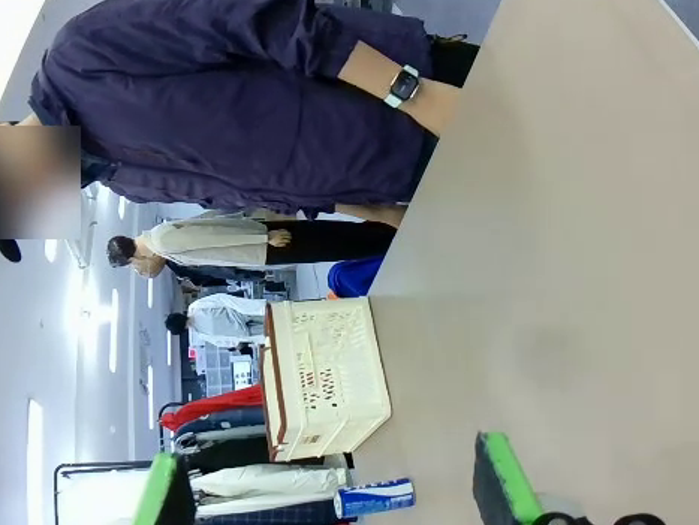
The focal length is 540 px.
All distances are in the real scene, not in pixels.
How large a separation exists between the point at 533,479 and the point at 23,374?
147.28 inches

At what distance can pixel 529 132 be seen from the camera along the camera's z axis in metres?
0.499

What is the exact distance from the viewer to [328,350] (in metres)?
1.006

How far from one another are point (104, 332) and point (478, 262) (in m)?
5.858

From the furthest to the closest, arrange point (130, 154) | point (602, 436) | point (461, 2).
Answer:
point (461, 2)
point (130, 154)
point (602, 436)

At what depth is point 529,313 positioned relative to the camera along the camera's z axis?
1.716 feet

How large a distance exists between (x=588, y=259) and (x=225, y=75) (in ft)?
1.889

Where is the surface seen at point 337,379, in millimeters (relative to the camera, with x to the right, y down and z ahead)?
(-22, 216, 981)

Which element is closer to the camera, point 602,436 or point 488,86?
point 602,436

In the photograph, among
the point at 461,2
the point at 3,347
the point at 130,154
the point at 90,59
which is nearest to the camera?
the point at 90,59

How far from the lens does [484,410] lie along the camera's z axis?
2.037 feet

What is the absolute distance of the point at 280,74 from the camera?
77.2 cm

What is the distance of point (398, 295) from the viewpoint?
90.7 cm

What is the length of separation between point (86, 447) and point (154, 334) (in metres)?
1.932

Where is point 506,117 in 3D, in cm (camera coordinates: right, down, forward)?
(16.4, -15.3, 53.6)

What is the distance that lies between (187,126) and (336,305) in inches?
18.26

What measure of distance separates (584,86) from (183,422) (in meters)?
2.296

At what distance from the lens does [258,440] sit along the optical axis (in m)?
2.221

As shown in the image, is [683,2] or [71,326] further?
[71,326]

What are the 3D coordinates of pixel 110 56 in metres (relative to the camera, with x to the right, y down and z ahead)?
(-0.352, -0.309, 0.705)

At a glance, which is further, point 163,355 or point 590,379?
point 163,355

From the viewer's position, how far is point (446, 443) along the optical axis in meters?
0.732

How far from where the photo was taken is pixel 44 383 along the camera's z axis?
3700 mm
